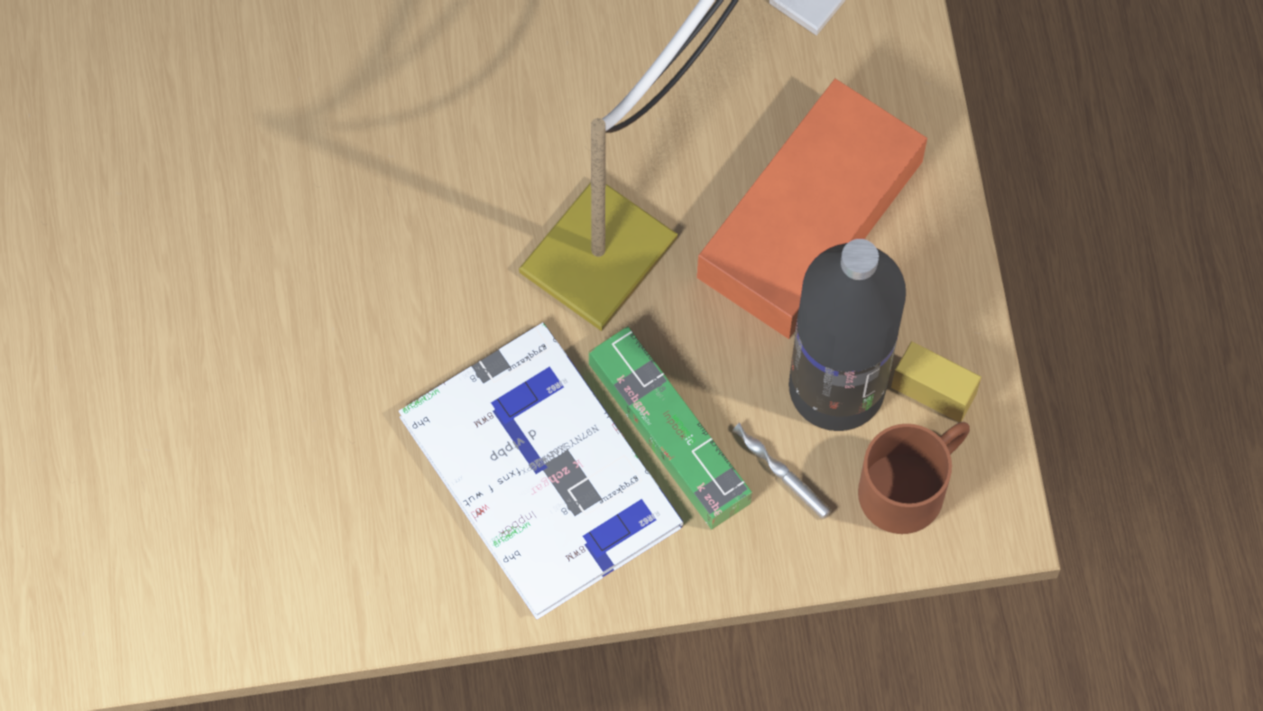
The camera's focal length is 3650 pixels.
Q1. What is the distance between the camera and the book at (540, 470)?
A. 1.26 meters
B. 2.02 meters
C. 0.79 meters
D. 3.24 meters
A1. D.

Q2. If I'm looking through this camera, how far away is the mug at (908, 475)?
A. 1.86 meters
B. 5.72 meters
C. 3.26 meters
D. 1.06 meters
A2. C.

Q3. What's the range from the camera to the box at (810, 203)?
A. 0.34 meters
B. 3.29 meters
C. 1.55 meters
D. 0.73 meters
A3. B.

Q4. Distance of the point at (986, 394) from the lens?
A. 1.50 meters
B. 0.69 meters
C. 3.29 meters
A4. C.

